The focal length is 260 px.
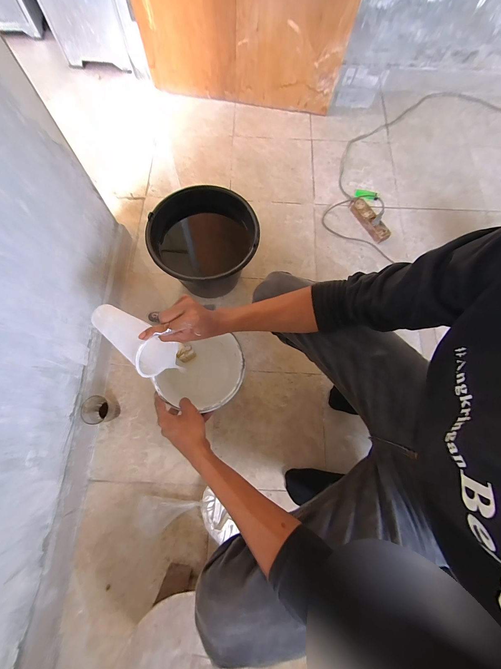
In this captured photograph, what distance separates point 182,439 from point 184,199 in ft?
1.92

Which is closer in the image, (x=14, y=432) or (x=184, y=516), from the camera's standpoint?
(x=14, y=432)

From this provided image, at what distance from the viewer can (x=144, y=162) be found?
90.5 cm

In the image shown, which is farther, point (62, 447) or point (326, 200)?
point (326, 200)

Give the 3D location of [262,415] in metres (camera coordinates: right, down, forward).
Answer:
(0.031, 0.221, 0.685)

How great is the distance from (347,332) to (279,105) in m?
1.00

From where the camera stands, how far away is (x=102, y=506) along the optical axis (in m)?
0.58

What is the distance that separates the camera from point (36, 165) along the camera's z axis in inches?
18.11

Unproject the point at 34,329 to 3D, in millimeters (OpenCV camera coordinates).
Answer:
(-408, -7, 465)

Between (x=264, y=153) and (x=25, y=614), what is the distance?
4.445 ft

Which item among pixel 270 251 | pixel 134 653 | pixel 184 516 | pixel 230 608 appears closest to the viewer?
pixel 230 608

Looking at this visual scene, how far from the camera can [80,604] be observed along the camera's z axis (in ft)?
1.71

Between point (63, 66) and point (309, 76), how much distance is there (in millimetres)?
1086

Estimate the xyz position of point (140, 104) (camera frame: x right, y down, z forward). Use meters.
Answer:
(-0.437, -0.898, 1.014)

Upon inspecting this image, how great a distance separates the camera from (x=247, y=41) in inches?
33.19

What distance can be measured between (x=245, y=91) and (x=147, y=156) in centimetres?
43.6

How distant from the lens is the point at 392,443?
0.44 m

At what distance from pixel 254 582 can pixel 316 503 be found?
0.14m

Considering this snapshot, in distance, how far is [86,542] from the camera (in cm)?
55.7

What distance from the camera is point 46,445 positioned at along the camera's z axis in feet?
1.62

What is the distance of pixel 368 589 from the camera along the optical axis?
0.27 metres

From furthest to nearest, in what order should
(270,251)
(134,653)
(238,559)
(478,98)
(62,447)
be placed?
1. (478,98)
2. (270,251)
3. (62,447)
4. (134,653)
5. (238,559)

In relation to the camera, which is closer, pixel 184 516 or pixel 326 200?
pixel 184 516
